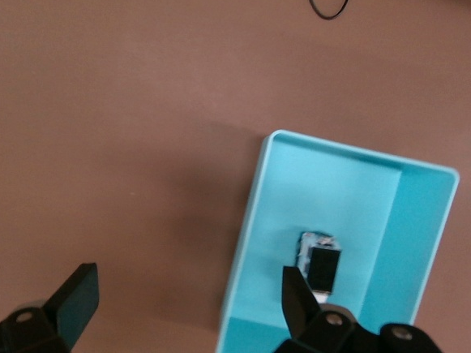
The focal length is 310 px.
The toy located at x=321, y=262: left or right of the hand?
Should be right.

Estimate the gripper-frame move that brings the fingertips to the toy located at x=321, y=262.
It's 167 mm right, 118 mm down and 267 mm forward in the gripper's frame.

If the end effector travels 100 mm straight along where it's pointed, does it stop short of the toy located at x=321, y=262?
Yes.

